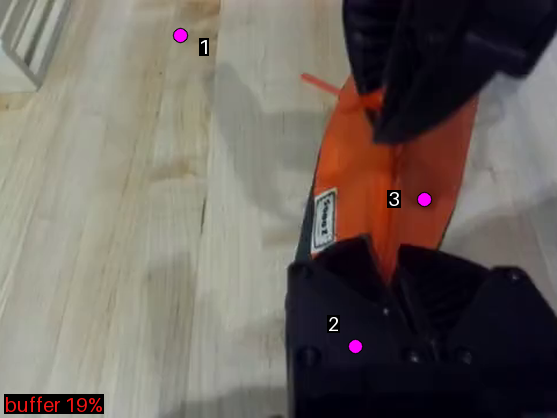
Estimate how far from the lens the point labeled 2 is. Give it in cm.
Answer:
Approx. 12.4 centimetres.
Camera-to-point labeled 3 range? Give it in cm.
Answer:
Approx. 21.4 centimetres.
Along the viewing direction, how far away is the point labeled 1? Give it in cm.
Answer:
Approx. 40.7 centimetres.
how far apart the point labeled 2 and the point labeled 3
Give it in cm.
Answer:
Approx. 11.4 centimetres.
